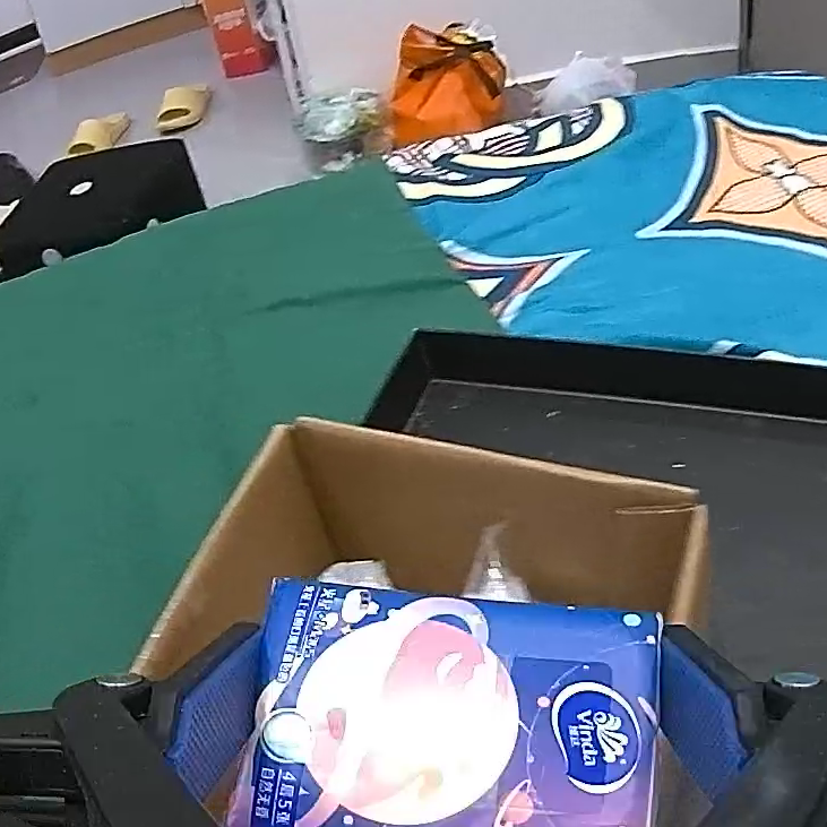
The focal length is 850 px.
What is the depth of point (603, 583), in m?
0.270
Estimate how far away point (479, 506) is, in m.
0.265
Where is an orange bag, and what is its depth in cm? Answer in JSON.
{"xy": [449, 80], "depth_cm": 121.3}
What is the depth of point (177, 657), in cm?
22.6
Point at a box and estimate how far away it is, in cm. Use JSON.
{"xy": [325, 505], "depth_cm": 29.4}
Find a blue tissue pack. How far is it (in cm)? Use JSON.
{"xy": [449, 731], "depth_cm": 11.1}
